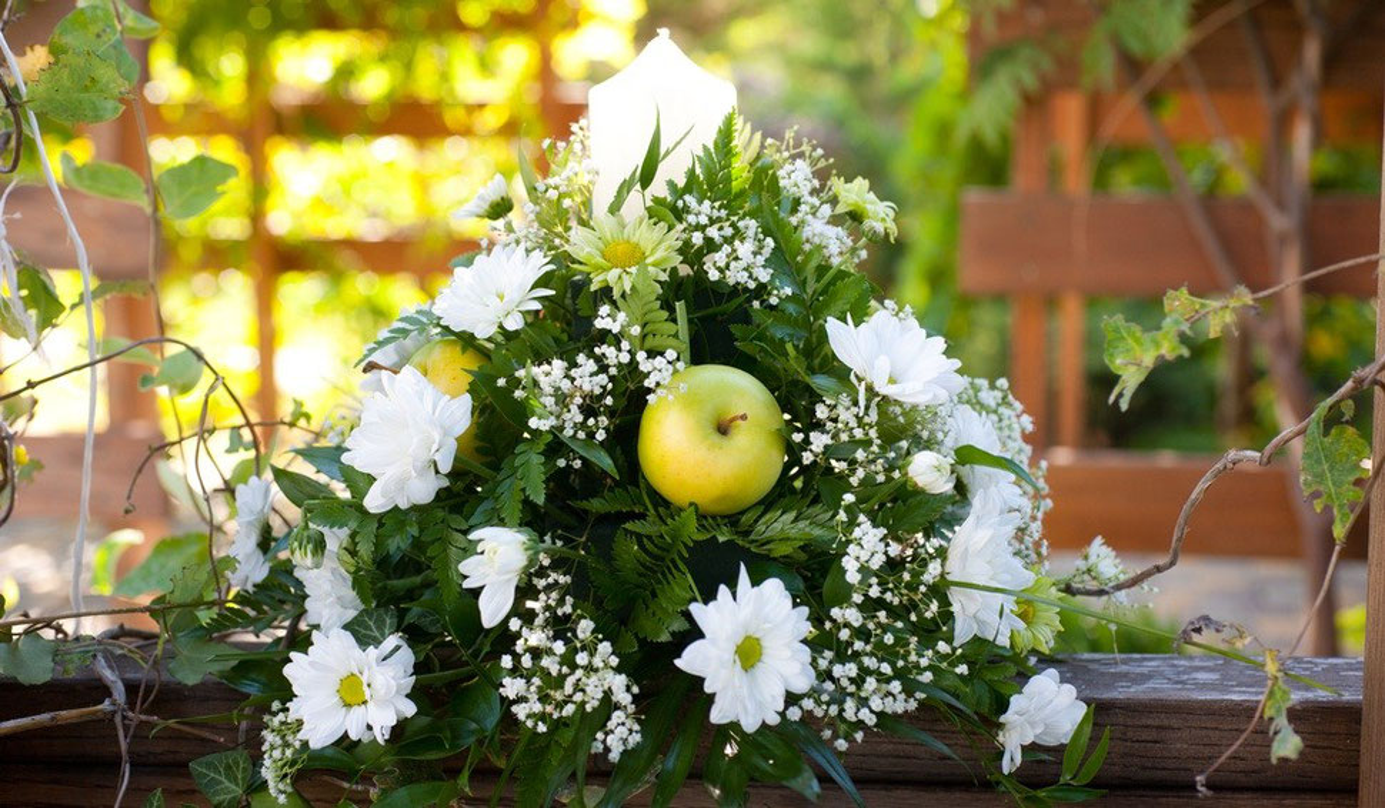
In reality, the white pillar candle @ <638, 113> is 2.5 inches wide.
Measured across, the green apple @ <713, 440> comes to 3.0 inches.
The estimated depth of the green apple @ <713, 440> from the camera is 33.8 inches.
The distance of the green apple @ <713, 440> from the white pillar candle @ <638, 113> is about 7.8 inches.
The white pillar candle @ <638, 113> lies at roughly 37.0 inches from the camera.
